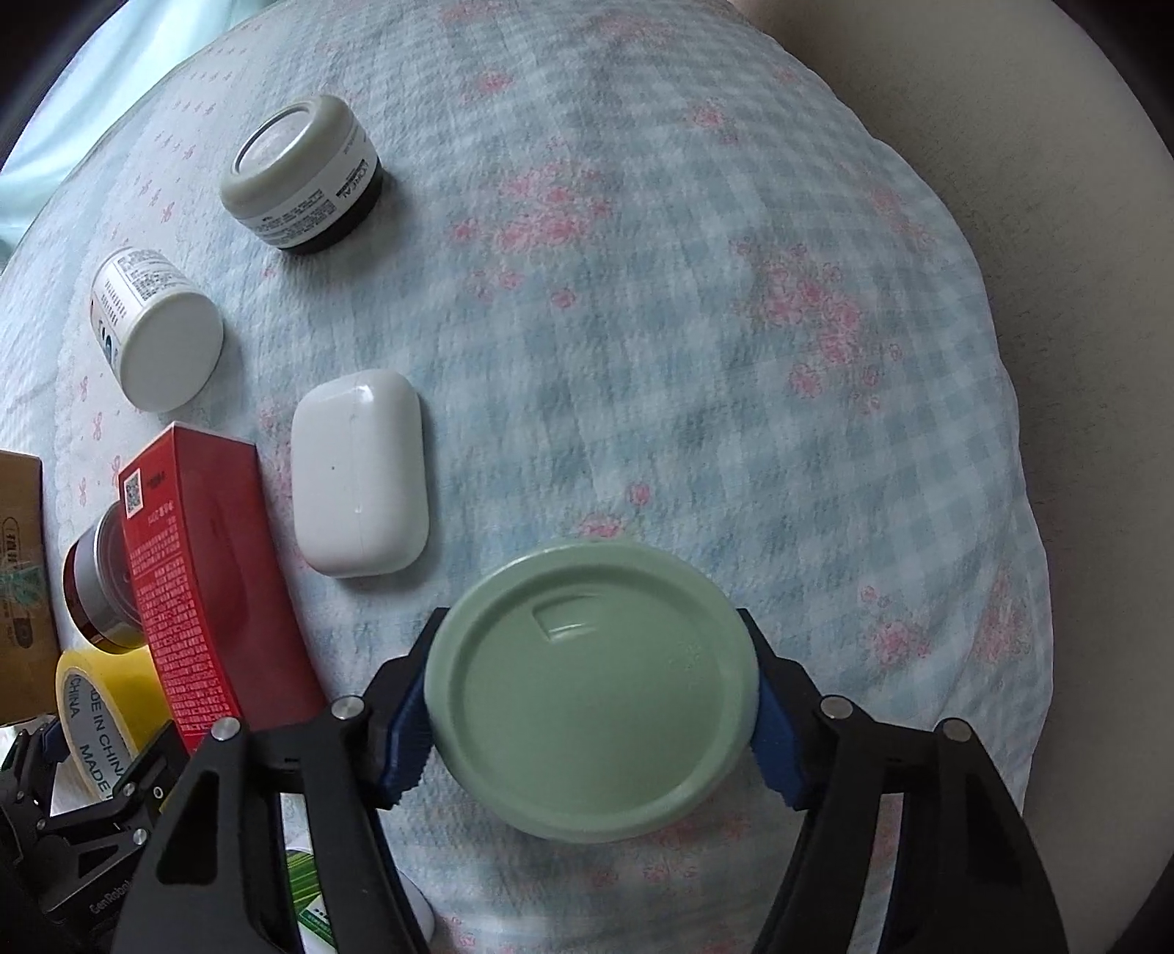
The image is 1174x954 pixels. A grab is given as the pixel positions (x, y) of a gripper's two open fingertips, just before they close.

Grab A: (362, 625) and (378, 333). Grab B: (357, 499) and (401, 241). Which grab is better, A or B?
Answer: A

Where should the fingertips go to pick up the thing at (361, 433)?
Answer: [[360, 342], [369, 619]]

